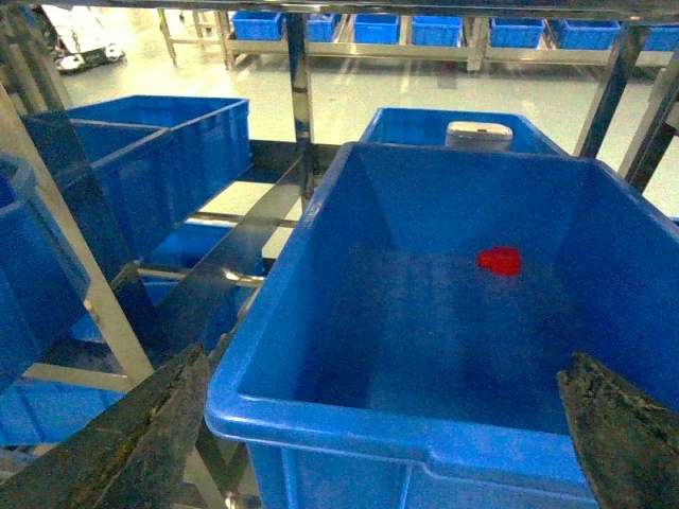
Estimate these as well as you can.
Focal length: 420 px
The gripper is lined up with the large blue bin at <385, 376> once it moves 1.2 inches right and 11.0 inches down.
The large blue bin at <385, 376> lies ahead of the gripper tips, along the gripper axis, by 10.6 inches.
